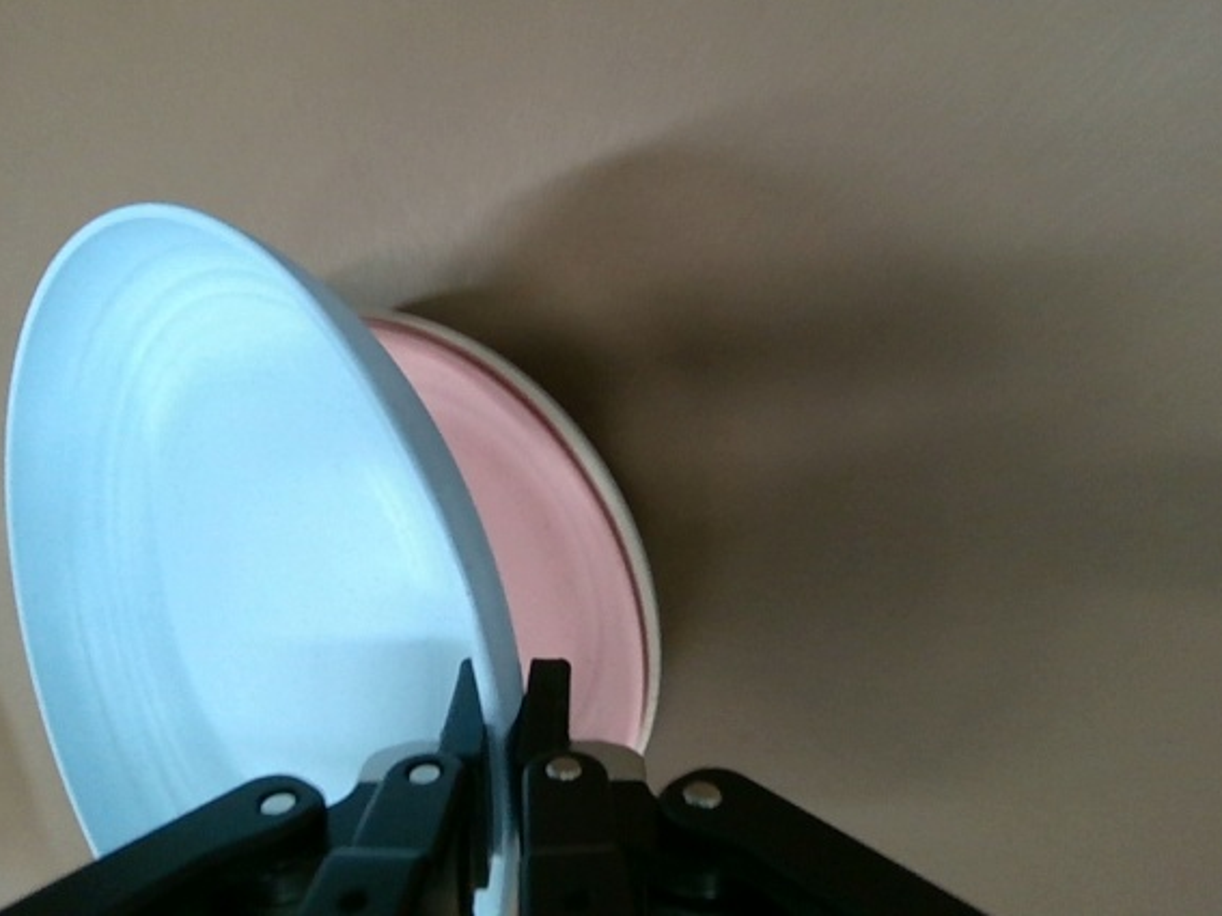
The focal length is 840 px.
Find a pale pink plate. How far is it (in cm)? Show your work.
Location: (557, 522)
Opposite edges: (460, 334), (646, 742)
Apparent span = √((646 − 460)² + (742 − 334)²) = 448 px
Actual span ≈ 13.3 cm
Depth = focal length × actual span ÷ apparent span = 840 × 13.3 ÷ 448 = 24.9 cm
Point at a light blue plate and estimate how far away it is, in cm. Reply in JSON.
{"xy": [255, 580], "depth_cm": 21.8}
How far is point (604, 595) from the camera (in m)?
0.24
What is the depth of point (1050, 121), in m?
0.18
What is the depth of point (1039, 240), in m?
0.19
